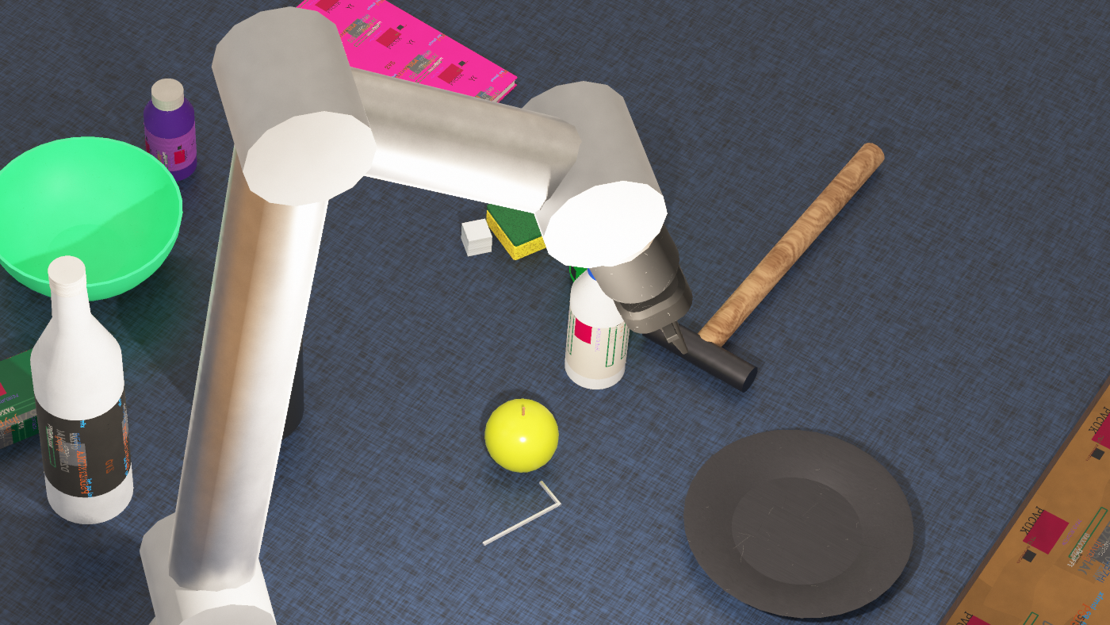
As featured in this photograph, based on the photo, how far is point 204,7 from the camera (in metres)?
3.16

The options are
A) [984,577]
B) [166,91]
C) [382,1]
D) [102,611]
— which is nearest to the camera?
[102,611]

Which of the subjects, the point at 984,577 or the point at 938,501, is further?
the point at 984,577

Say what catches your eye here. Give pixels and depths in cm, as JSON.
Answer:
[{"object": "cube", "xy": [476, 237], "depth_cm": 295.9}, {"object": "bowl", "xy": [87, 213], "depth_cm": 297.6}]

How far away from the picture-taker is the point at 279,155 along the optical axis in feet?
6.94

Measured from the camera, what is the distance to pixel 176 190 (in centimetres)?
292.0

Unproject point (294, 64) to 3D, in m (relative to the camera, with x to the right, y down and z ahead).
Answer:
(-0.175, -0.167, 2.120)

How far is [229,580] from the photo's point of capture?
8.229ft

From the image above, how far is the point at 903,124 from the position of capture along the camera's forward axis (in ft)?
10.21

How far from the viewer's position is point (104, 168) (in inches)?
117.03

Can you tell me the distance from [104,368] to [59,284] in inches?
4.17

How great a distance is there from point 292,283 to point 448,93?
0.584 ft

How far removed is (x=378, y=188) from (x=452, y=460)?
331mm

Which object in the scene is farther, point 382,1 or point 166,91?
point 382,1

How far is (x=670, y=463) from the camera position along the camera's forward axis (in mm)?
2832

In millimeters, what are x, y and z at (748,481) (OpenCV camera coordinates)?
(173, 151, 2816)

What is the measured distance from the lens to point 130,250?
295.2 centimetres

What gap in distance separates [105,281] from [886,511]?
0.73 m
